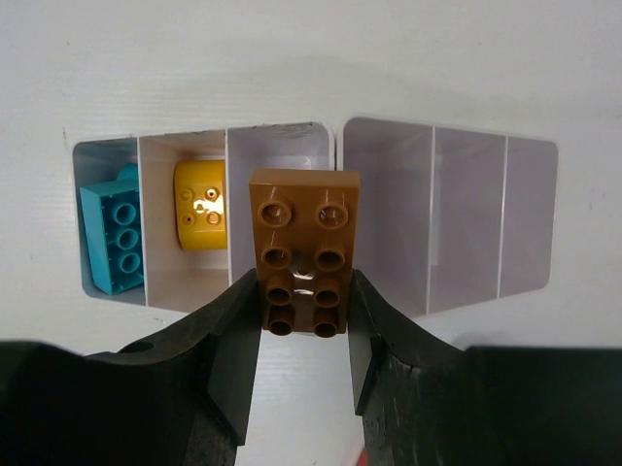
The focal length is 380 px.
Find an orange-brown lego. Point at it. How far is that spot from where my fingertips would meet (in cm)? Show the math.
Where the fingertips would meet: pixel (304, 279), depth ≈ 14.9 cm
Orange-brown lego: pixel (303, 209), depth ≈ 11.6 cm
Ahead = object depth - fingertip depth = 11.6 - 14.9 = -3.3 cm
Right of the fingertips ≈ 0.1 cm
Down from the fingertips ≈ -2.5 cm
Distance = sqrt(ahead^2 + right^2 + down^2) = sqrt((-3.3)^2 + 0.1^2 + (-2.5)^2) = 4.1 cm
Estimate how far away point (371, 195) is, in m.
0.296
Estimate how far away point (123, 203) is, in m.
0.216
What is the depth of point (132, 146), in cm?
22.3
